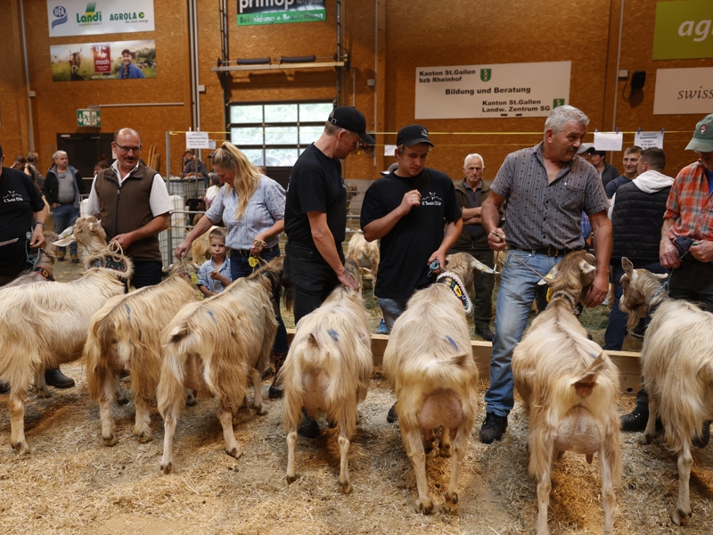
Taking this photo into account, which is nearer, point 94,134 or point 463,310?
point 463,310

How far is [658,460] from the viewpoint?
3.76m

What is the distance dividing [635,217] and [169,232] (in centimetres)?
624

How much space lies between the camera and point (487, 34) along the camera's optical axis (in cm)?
1400

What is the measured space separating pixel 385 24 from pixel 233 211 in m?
11.5

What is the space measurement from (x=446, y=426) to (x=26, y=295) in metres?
3.03

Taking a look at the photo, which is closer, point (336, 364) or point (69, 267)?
point (336, 364)

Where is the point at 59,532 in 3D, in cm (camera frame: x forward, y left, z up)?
(289, 163, -145)

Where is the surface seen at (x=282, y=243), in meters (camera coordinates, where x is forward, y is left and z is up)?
(11.40, 1.58, 0.50)

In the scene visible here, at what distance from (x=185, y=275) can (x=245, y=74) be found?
11958 millimetres

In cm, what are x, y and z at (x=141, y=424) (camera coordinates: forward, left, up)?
(386, 156, -114)

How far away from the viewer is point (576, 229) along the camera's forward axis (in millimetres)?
3767

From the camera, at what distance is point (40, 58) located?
15869 mm

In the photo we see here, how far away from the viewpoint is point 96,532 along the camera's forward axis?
9.51 feet

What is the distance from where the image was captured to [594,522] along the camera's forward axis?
311 centimetres

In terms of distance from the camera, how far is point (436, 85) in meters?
14.4

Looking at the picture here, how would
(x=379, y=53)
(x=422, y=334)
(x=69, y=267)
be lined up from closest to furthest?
(x=422, y=334), (x=69, y=267), (x=379, y=53)

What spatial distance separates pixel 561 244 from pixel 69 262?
955cm

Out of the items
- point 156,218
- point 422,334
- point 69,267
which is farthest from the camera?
point 69,267

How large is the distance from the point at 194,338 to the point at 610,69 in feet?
43.9

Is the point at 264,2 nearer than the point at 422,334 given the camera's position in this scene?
No

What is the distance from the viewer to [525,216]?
12.4 ft

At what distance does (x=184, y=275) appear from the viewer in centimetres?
444
